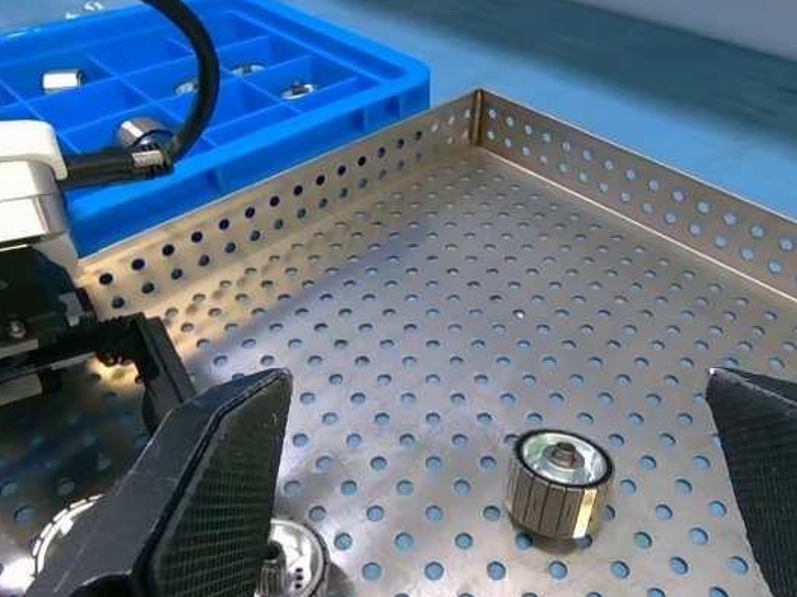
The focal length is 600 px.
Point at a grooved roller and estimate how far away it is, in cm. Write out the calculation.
Pixel: (561, 473)
Opposite edges: (510, 473), (607, 496)
Size in the image = sqrt((607 - 510)^2 + (496 - 473)^2) = 100 px
Real size ≈ 3.3 cm
Distance = focal length * real size / size in the image = 600 * 3.3 / 100 = 19.8 cm
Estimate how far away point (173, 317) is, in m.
0.279
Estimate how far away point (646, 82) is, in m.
0.472
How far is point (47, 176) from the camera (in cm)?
15.6
